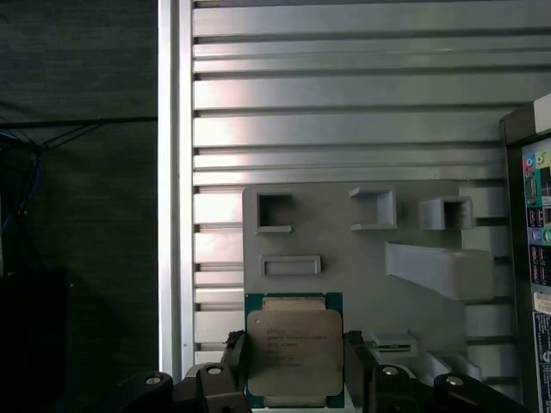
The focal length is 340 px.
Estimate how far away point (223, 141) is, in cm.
35.4
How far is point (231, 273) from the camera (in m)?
0.346
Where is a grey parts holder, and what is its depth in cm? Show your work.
Pixel: (444, 212)
Opposite edges: (420, 212), (472, 212)
Size in pixels = 472 - 420 = 52 px
True size: about 4.6 cm
Depth = focal length * true size / size in pixels = 340 * 4.6 / 52 = 30.1 cm
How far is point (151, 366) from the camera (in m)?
1.160
